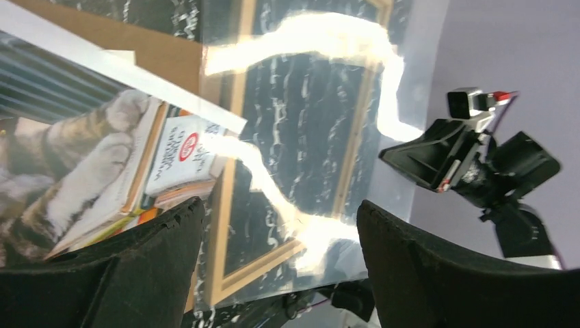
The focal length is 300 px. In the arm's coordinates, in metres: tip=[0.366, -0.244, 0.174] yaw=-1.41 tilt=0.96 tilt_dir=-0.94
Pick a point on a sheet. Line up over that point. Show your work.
Sheet: pixel (307, 171)
Spot straight below the gripper: (128, 132)
Gap right in the image ≈ 0.259 m
Gap up in the image ≈ -0.149 m
Image right, in the arm's axes = (cos(yaw), sin(yaw)) = (cos(-1.41), sin(-1.41)) = (0.160, -0.987)
Image up, in the arm's axes = (-sin(yaw), cos(yaw)) = (0.987, 0.160)
Move = gap right * image right + gap up * image up = 0.259 * (0.160, -0.987) + (-0.149) * (0.987, 0.160) = (-0.106, -0.279) m
Target = tip + move = (0.366, -0.244) + (-0.106, -0.279) = (0.260, -0.523) m
Length of the move = sqrt((-0.106)^2 + (-0.279)^2) = 0.298 m
Already lined up (within 0.02 m)? 0.298 >= 0.02, so no
